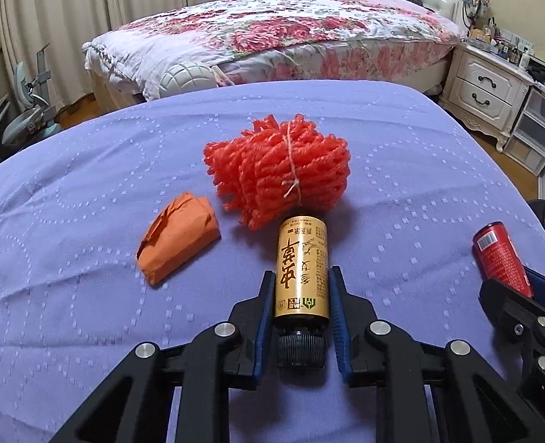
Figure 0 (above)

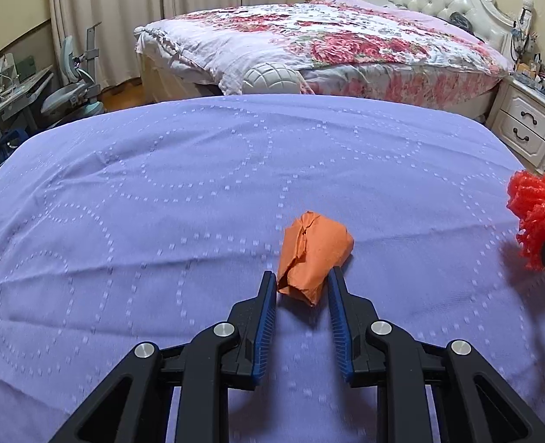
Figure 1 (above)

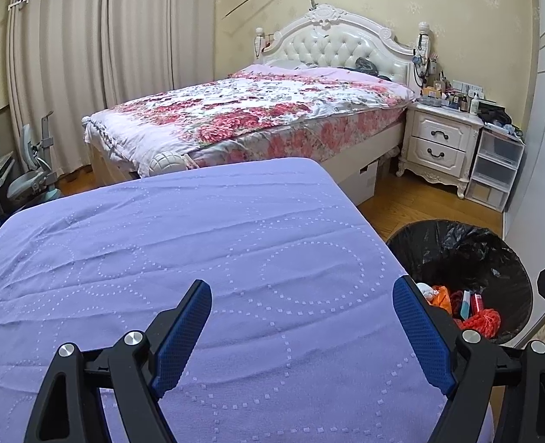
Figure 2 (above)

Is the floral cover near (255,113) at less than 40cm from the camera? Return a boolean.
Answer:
false
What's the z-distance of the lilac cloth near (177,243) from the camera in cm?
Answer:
31.2cm
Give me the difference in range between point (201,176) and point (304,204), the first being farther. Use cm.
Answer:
9.7cm
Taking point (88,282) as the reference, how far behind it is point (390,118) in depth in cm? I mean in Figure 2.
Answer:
111.1cm
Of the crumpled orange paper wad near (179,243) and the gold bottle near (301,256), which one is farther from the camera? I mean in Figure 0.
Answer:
the crumpled orange paper wad
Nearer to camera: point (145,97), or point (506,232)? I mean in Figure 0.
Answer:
point (506,232)
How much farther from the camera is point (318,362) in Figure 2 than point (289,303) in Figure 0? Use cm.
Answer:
7.9cm
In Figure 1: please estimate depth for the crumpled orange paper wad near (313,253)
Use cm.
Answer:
12.7cm
